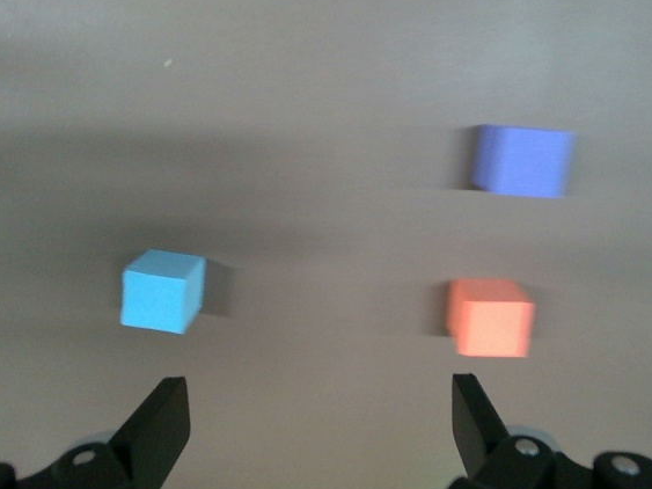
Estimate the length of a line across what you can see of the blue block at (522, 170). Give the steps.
True span ≈ 5.9 cm
Endpoints: (520, 195), (526, 128)
Span in the image = √((526 - 520)² + (195 - 128)²) = 67 px
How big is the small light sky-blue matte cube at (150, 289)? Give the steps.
True span ≈ 7.9 cm
Endpoints: (122, 285), (201, 296)
Span in the image = √((201 - 122)² + (296 - 285)²) = 80 px
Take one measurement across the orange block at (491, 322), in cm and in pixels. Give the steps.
True span ≈ 8.1 cm
Endpoints: (491, 278), (491, 356)
Span in the image = 356 - 278 = 78 px
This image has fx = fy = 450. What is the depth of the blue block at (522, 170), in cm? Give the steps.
Distance = focal length · true span / span in the image = 450 · 5.9 / 67 = 39.6 cm
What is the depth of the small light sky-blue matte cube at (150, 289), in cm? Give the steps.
Distance = focal length · true span / span in the image = 450 · 7.9 / 80 = 44.4 cm
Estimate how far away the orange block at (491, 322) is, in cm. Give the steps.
Distance = focal length · true span / span in the image = 450 · 8.1 / 78 = 46.7 cm
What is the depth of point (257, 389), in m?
0.53
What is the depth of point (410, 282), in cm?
49.0
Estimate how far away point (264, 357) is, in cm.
51.6
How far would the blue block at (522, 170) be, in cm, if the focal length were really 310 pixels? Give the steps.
Distance = focal length · true span / span in the image = 310 · 5.9 / 67 = 27.3 cm
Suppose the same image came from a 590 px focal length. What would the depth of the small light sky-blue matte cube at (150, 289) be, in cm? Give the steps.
Distance = focal length · true span / span in the image = 590 · 7.9 / 80 = 58.3 cm
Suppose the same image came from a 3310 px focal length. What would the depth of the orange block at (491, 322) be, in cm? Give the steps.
Distance = focal length · true span / span in the image = 3310 · 8.1 / 78 = 343.7 cm
